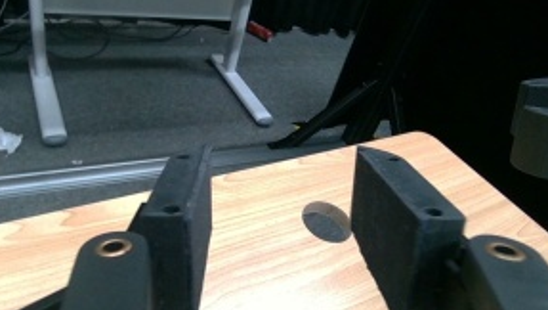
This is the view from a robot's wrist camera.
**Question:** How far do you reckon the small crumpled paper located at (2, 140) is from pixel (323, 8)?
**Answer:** 1.821m

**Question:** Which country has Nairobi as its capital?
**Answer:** Kenya

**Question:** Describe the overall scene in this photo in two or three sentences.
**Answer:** Two dark gripper fingers reach over a light wood-grain tabletop that has a round hole in it. Beyond the table there is a grey floor with light-coloured metal legs standing on it, and dark material fills much of the background.

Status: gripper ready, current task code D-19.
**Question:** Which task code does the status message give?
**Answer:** The status message gives task code D-19.

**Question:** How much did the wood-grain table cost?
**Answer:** Can't tell from the photo.

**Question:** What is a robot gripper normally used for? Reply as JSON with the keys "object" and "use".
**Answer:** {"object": "robot gripper", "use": "grasping and holding objects"}

